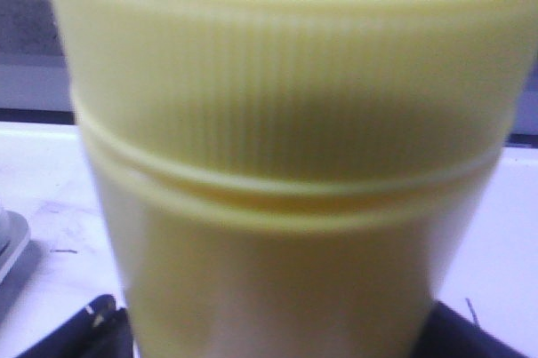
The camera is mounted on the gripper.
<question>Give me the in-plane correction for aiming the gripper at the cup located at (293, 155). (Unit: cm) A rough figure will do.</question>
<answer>right: 1 cm, then up: 5 cm</answer>
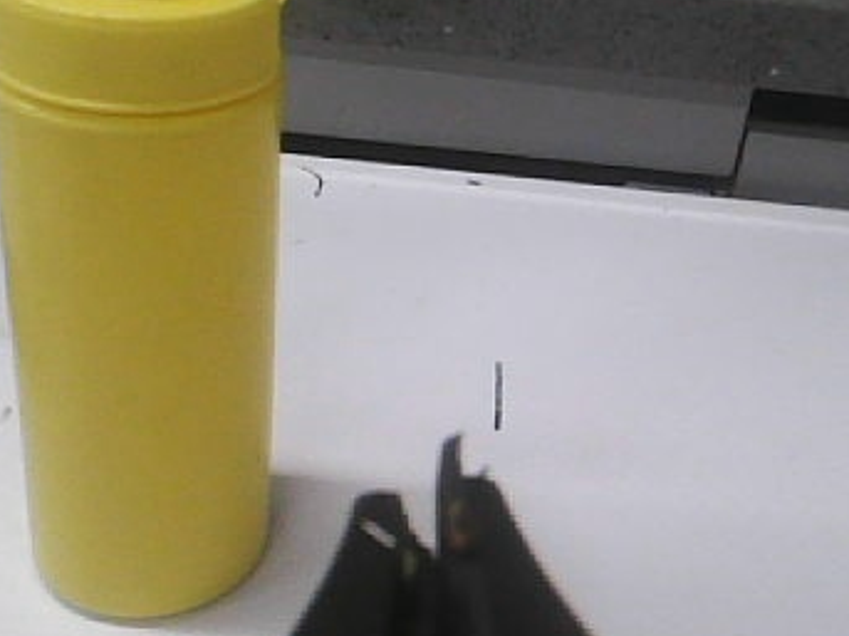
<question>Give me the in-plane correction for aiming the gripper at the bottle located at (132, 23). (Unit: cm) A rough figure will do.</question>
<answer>left: 6 cm, then up: 3 cm</answer>
